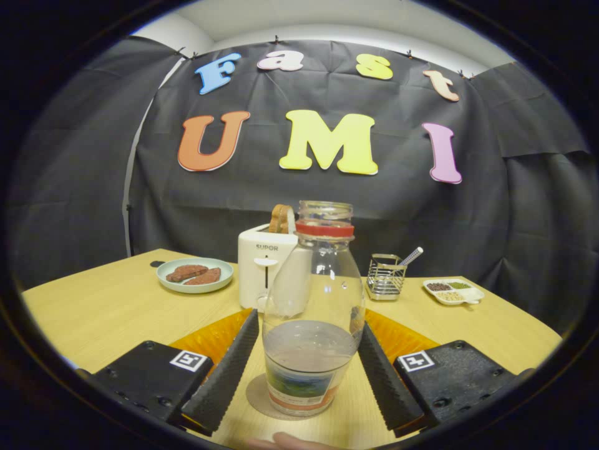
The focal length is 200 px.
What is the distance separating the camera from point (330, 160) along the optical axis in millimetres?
664

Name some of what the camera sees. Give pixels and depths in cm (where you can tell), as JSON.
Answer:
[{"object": "toaster", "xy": [264, 265], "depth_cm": 31.8}, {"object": "bottle", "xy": [313, 312], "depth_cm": 9.6}, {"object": "coaster", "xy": [256, 395]}]

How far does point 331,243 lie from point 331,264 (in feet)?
0.043

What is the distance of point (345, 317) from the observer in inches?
3.82

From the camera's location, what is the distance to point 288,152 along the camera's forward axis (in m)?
0.679

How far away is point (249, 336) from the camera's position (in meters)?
0.112

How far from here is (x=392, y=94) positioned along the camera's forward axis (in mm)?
629

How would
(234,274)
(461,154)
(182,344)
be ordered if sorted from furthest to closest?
(461,154)
(234,274)
(182,344)

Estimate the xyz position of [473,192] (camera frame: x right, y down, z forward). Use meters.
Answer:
(0.705, -0.164, 0.596)

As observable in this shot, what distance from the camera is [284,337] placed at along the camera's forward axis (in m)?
0.098

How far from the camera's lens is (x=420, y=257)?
2.086 feet

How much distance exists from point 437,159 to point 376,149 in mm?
254

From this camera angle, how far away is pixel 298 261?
10.9 cm

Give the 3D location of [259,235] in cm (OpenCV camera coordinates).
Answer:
(-6.5, 2.0, 32.7)

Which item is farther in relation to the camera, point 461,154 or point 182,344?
point 461,154

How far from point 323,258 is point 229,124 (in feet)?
2.709

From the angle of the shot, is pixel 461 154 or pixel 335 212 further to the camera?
pixel 461 154

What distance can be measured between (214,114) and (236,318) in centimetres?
92.0
